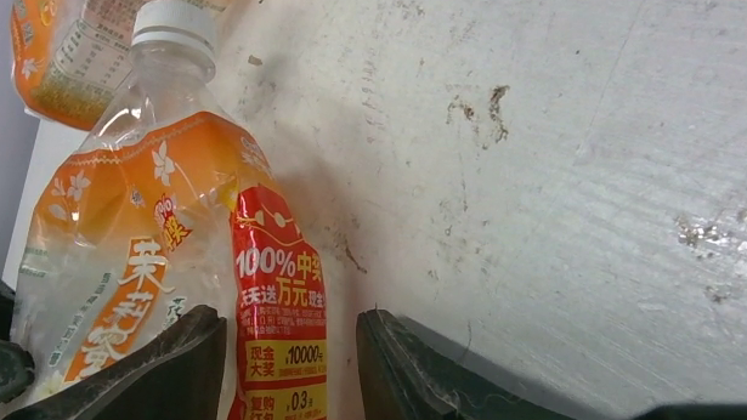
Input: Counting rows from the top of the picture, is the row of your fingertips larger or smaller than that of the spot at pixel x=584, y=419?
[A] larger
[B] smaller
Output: B
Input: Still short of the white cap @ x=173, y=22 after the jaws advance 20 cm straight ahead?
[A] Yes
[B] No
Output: B
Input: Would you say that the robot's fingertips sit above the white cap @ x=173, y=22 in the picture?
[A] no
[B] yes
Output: A
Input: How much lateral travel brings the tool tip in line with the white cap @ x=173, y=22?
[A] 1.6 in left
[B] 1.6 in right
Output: A
